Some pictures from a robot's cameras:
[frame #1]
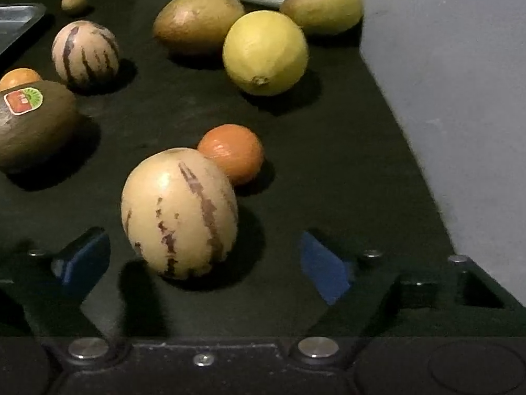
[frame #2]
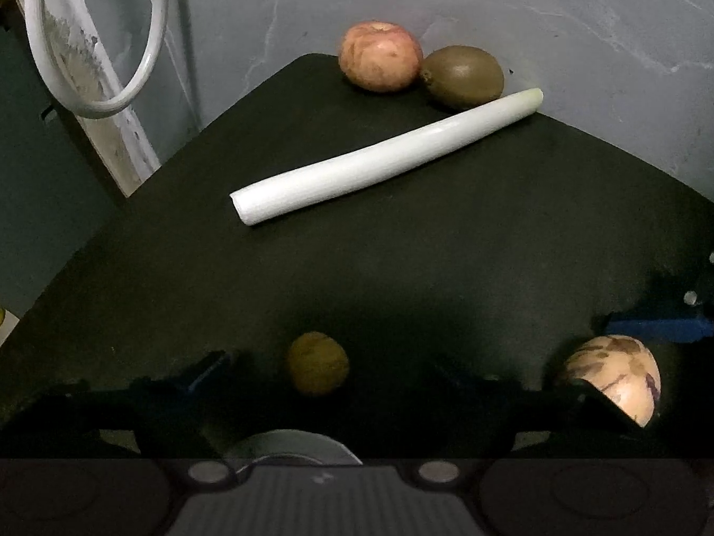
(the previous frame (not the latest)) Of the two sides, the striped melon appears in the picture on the left.
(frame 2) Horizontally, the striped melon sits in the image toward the right.
